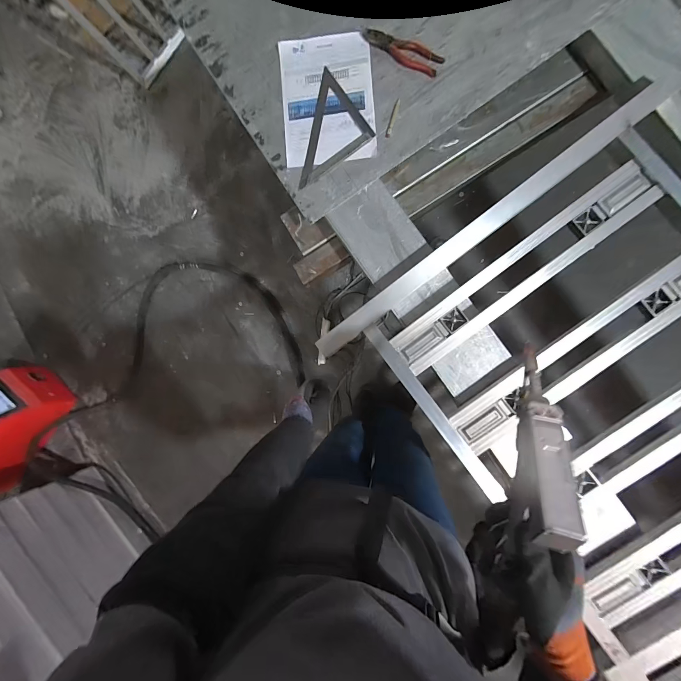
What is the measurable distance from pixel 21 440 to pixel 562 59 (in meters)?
2.17

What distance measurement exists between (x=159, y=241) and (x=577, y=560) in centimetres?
165.9

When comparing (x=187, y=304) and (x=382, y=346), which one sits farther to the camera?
(x=187, y=304)

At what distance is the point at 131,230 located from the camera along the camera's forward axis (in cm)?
141.0

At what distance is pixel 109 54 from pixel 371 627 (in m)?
2.15

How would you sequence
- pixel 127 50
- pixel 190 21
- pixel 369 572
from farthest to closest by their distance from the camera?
pixel 127 50, pixel 190 21, pixel 369 572

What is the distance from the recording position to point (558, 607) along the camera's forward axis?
0.985 feet

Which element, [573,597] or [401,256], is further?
[401,256]

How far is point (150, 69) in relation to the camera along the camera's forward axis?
1385 millimetres

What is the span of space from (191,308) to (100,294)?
40.6cm

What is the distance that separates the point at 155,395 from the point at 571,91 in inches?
68.45

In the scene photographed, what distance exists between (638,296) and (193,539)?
0.86 m

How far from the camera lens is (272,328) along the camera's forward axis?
4.538ft

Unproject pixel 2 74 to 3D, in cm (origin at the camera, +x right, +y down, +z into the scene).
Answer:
(-147.7, -116.1, 138.2)

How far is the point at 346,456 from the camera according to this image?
0.65 m

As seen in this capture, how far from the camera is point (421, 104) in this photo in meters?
0.70

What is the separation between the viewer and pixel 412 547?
44.6 cm

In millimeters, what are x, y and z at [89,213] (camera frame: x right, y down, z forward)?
(-1125, -568, 1418)

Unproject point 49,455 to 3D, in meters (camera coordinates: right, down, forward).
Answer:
(-1.312, 0.518, 1.426)

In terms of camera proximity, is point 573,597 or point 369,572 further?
point 369,572

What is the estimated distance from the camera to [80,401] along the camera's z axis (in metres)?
1.45

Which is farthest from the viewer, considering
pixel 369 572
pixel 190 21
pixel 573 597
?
pixel 190 21

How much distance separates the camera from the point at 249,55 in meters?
0.74
